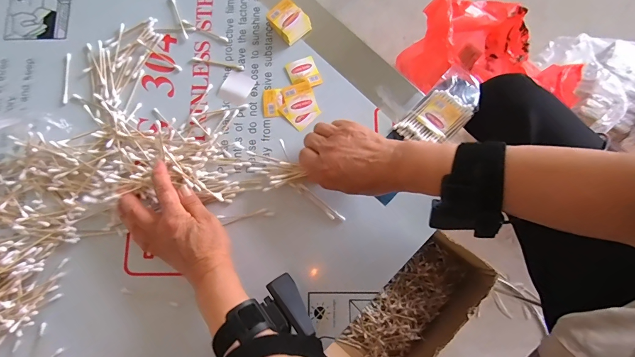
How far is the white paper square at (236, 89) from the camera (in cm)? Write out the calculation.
Edges: (242, 72), (225, 100)
Real span: about 4.4 cm
Span in the image = sqrt((242 - 225)^2 + (100 - 72)^2) = 33 px
Focal length: about 330 px
Depth = focal length * real span / span in the image = 330 * 4.4 / 33 = 44.0 cm
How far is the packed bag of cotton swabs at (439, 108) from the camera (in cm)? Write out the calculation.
Edges: (459, 67), (389, 138)
Real span: about 13.0 cm
Span in the image = sqrt((459 - 389)^2 + (138 - 67)^2) = 100 px
Depth = focal length * real span / span in the image = 330 * 13.0 / 100 = 42.9 cm
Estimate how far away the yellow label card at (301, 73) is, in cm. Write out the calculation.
Edges: (301, 58), (313, 87)
Real span: about 4.2 cm
Span in the image = sqrt((313 - 301)^2 + (87 - 58)^2) = 31 px
Depth = focal length * real span / span in the image = 330 * 4.2 / 31 = 44.7 cm
